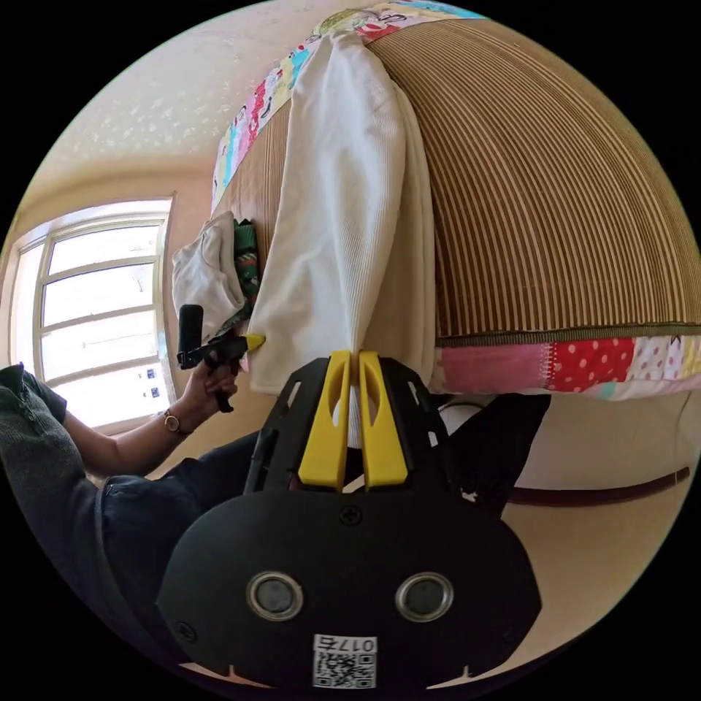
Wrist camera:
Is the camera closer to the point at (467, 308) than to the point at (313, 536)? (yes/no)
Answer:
No
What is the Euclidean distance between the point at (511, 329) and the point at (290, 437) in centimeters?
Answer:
19.4 centimeters
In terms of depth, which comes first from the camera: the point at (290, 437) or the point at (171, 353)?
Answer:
The point at (290, 437)
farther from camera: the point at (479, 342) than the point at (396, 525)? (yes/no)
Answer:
Yes
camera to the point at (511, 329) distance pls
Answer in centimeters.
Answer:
14.9 centimeters
